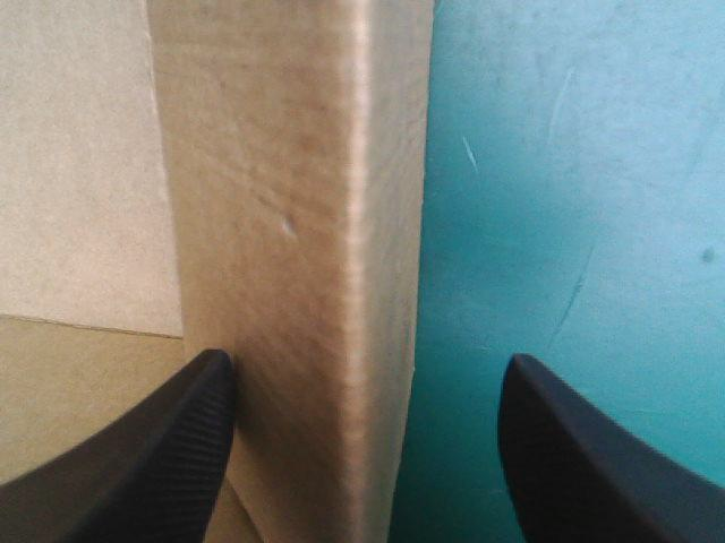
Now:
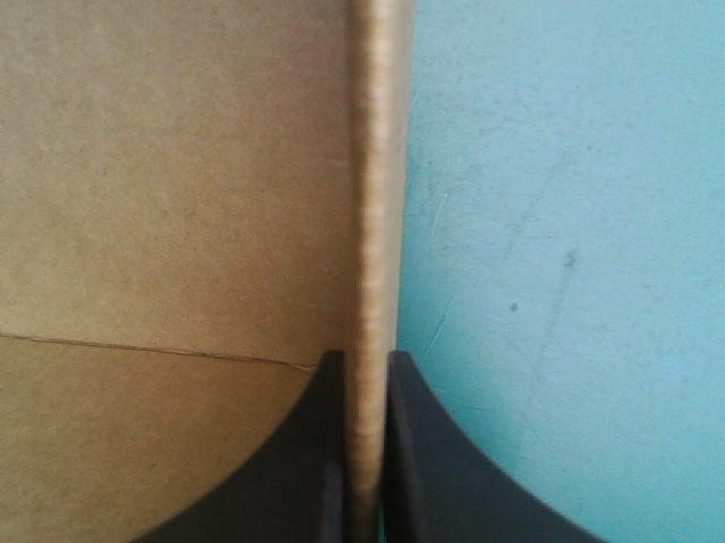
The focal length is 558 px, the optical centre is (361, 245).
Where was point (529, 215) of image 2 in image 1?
out of view
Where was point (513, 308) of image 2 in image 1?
[706, 257]
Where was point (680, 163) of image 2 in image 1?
out of view
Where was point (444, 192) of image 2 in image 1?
[568, 67]
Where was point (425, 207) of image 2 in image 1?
[533, 100]
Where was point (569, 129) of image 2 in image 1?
out of view
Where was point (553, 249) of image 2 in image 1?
out of view
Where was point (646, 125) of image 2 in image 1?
out of view
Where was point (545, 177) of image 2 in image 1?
out of view
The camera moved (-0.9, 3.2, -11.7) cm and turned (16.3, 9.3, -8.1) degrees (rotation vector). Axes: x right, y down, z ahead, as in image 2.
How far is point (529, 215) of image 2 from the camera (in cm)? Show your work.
Same point in image 1: out of view, so can't triangulate
Depth by eye ≈ 29.1 cm
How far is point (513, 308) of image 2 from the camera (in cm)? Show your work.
Same point in image 1: (706, 257)
Lens distortion: small
Without the rotation = (706, 257) rotated by (-16.3, -9.3, 8.1) degrees = (591, 455)
Shift in y = 455 - 308 = 147 px
Pixels from centre = 455 - 245 = 210 px
Depth = (focal length * move down - pixels from centre * move ahead) / shift = (558 * 3.2 - 210 * (-11.7)) / 147 = (1785.6 - (-2457)) / 147 = 4242.6 / 147 = 28.9 cm
